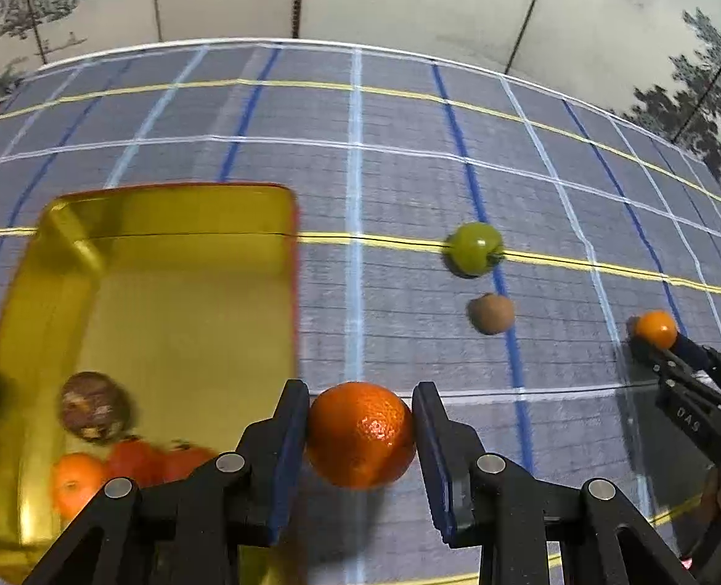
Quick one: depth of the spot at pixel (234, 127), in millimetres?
~312 mm
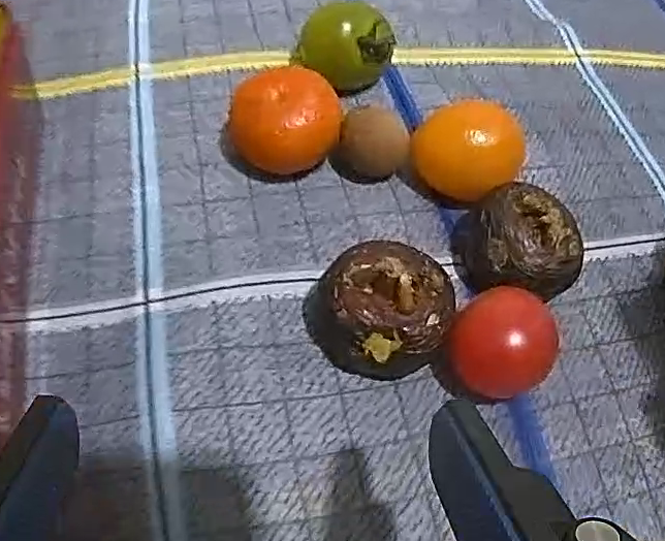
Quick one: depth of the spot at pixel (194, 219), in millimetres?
~205 mm
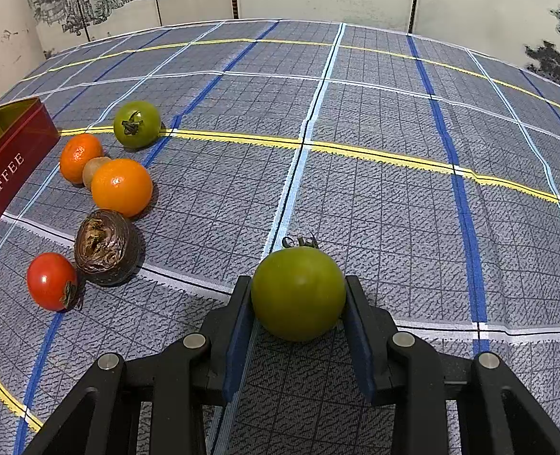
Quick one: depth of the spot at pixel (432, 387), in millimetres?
~56 mm
